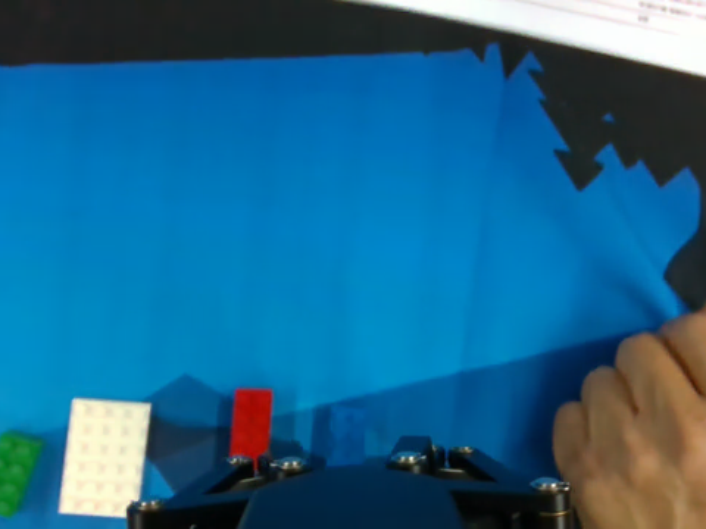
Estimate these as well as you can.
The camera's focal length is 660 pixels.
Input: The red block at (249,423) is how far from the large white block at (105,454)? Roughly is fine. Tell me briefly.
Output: Around 62 mm, point to point.
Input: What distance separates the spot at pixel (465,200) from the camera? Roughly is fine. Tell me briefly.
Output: The depth is 308 mm.
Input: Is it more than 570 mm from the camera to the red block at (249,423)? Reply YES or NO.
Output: NO
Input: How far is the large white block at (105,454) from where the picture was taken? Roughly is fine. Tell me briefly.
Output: 282 mm from the camera.
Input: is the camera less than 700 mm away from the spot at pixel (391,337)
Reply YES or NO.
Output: YES
